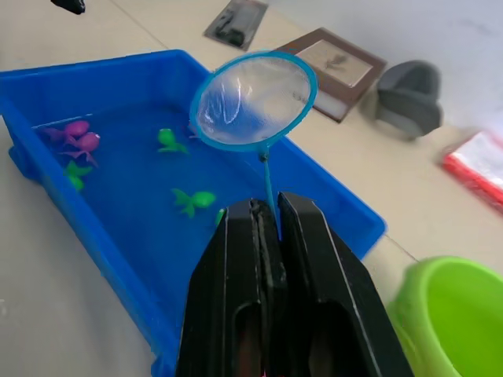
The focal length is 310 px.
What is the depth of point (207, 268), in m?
0.064
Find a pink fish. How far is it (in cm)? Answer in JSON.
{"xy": [88, 143], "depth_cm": 28.4}
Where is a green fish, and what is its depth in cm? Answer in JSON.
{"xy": [201, 199], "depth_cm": 28.1}
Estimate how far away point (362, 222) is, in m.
0.273
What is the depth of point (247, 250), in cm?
6.4
